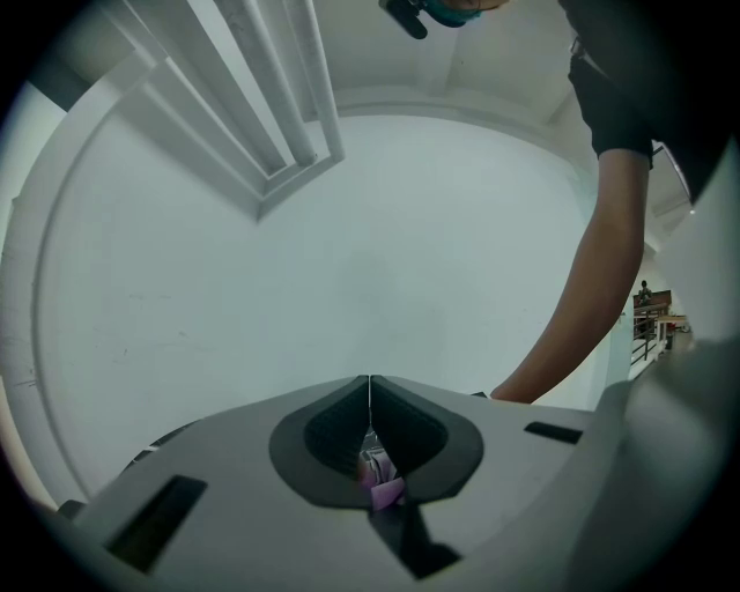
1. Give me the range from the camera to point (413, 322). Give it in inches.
Around 30.8 inches
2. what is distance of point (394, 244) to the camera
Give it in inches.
Around 31.7 inches
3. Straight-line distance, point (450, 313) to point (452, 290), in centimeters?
Around 11.0 centimeters
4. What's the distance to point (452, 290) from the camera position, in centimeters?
Around 78.0 centimeters
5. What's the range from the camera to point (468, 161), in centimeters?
Around 80.2 centimeters
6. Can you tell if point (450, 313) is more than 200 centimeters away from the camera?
No
